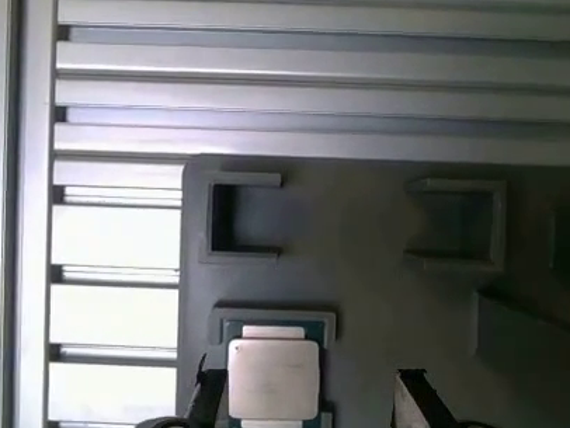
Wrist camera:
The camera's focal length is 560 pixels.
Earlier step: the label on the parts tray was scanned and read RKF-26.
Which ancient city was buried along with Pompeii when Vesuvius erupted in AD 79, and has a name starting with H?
Herculaneum
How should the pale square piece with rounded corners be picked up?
Grip it gently by opposite edges and lift it straight up, without scraping its flat top.
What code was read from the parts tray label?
RKF-26
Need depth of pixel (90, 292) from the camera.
27.3 cm.
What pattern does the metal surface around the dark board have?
It has straight parallel ridges and grooves.
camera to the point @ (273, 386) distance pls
25.3 cm.
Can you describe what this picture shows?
A close view from above shows a dark board with raised brackets, one holding a pale square piece, on a grooved silver metal surface, with dark gripper fingers at the bottom edge.
